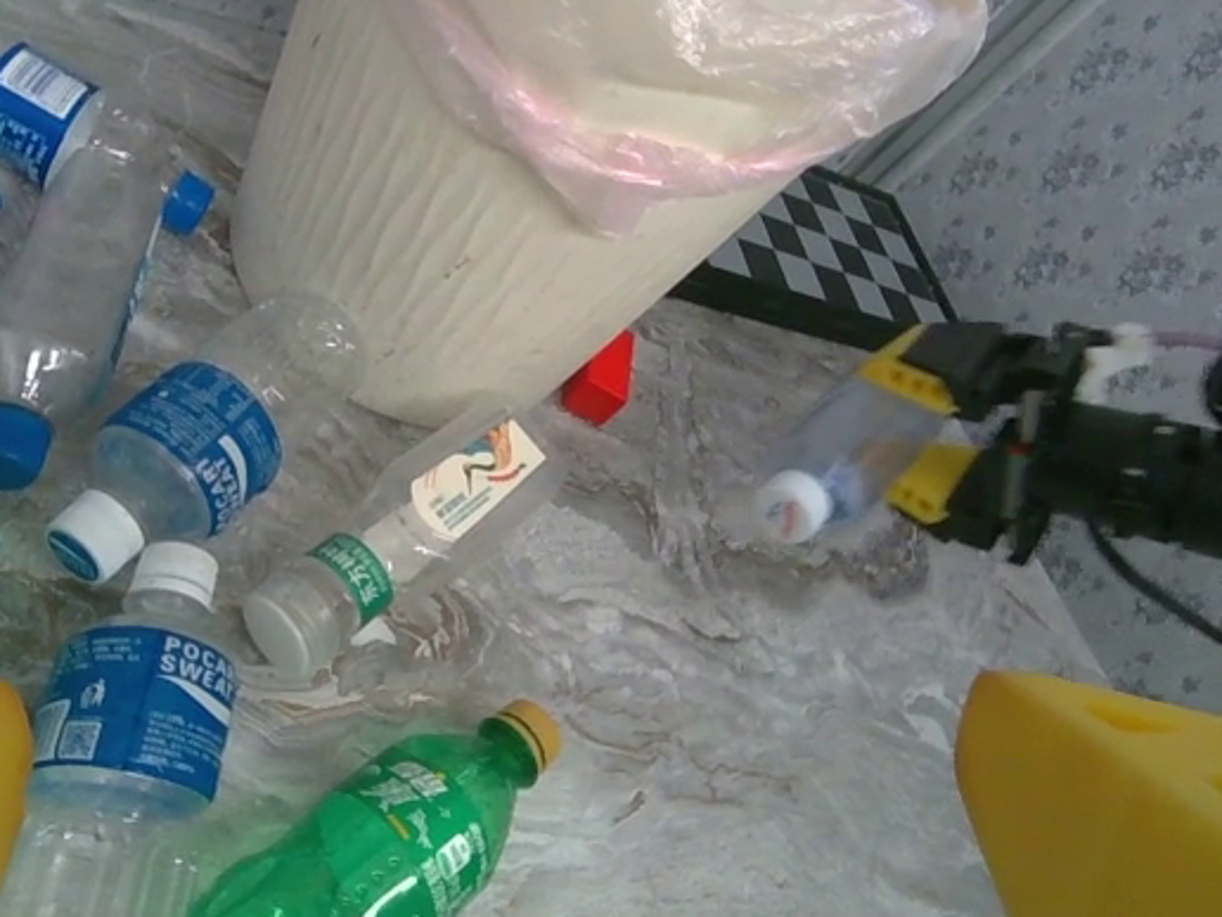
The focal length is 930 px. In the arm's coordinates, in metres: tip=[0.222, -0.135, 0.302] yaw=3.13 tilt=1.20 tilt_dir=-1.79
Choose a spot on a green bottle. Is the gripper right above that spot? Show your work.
Green bottle: pixel (382, 842)
Going straight down, the gripper lands: below the image
Error right in the image ≈ 0.084 m
Error up in the image ≈ 0.049 m
Image right, in the arm's axes = (cos(yaw), sin(yaw)) = (cos(3.13), sin(3.13)) = (-1.000, 0.012)
Image up, in the arm's axes = (-sin(yaw), cos(yaw)) = (-0.012, -1.000)
Move = error right × image right + error up × image up = 0.084 × (-1.000, 0.012) + 0.049 × (-0.012, -1.000) = (-0.085, -0.048) m
New position = tip + move = (0.222, -0.135) + (-0.085, -0.048) = (0.137, -0.183) m
Distance to move = √((-0.085)² + (-0.048)²) = 0.098 m
Lined up (within 0.02 m)? 0.098 ≥ 0.02, so no
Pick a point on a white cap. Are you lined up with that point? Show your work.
White cap: pixel (796, 503)
Going straight down, the gripper lands: below the image
Error right in the image ≈ 0.270 m
Error up in the image ≈ 0.213 m
Image right, in the arm's axes = (cos(yaw), sin(yaw)) = (cos(3.13), sin(3.13)) = (-1.000, 0.012)
Image up, in the arm's axes = (-sin(yaw), cos(yaw)) = (-0.012, -1.000)
Move = error right × image right + error up × image up = 0.270 × (-1.000, 0.012) + 0.213 × (-0.012, -1.000) = (-0.273, -0.210) m
New position = tip + move = (0.222, -0.135) + (-0.273, -0.210) = (-0.051, -0.345) m
Distance to move = √((-0.273)² + (-0.210)²) = 0.344 m
Lined up (within 0.02 m)? 0.344 ≥ 0.02, so no
